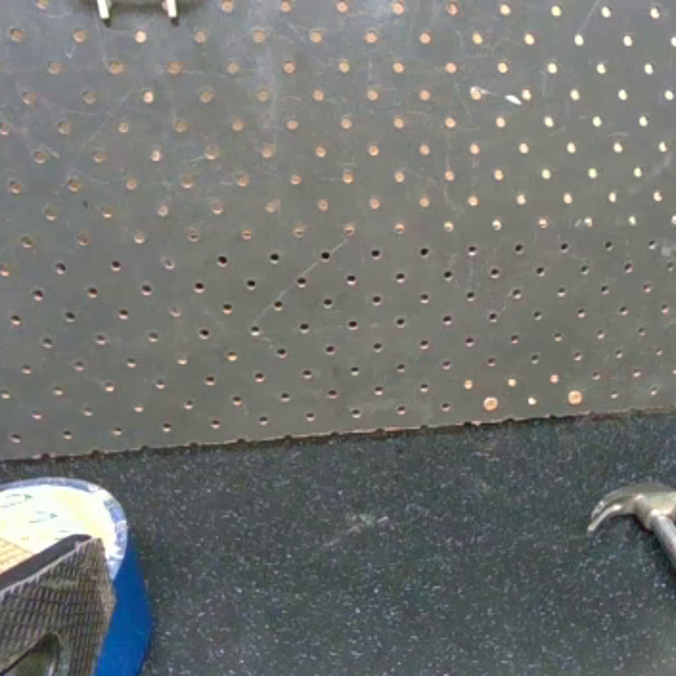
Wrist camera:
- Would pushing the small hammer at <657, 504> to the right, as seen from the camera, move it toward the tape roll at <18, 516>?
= no
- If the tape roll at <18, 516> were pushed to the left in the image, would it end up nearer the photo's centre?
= no
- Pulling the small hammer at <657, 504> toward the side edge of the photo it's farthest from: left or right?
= left
